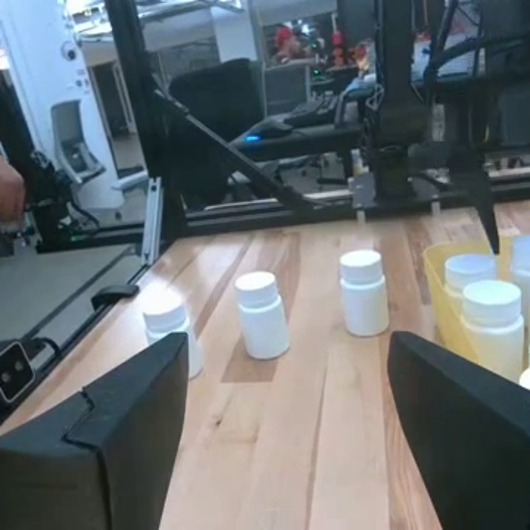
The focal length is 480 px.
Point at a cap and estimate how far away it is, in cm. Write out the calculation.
Pixel: (362, 267)
Endpoints: (340, 267), (382, 267)
Span in pixels = 382 − 340 = 42 px
Physical span ≈ 3.5 cm
Distance from the camera = focal length × physical span ÷ span in pixels = 480 × 3.5 ÷ 42 = 40.0 cm
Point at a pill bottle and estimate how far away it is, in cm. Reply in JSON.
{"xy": [493, 321], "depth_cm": 31.1}
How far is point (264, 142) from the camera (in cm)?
122.6
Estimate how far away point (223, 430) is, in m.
0.353
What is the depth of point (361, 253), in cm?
42.7
